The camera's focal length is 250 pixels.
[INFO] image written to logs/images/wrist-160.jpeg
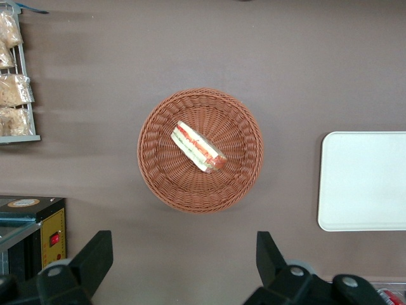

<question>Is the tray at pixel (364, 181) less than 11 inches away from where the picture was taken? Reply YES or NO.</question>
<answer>NO.</answer>
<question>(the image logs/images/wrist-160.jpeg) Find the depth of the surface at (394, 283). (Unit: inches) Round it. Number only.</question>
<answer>27</answer>
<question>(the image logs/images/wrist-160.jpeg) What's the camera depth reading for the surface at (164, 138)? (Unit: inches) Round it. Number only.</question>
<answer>24</answer>
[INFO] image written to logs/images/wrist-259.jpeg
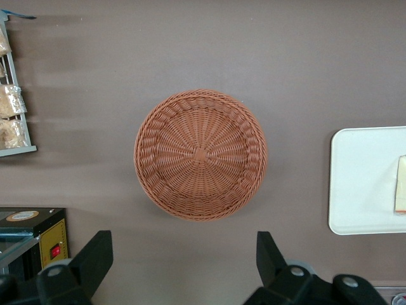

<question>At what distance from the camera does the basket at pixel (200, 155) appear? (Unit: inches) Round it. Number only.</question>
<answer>23</answer>
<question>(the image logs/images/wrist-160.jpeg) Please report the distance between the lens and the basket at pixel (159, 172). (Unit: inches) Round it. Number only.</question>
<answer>24</answer>
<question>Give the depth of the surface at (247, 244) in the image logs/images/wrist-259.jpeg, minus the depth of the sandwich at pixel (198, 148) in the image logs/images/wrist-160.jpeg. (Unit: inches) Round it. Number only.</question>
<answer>4</answer>
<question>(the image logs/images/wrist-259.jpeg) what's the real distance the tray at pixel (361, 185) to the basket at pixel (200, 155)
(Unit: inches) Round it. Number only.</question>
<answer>16</answer>
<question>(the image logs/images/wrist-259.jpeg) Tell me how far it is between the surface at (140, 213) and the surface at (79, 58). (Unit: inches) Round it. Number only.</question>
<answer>16</answer>
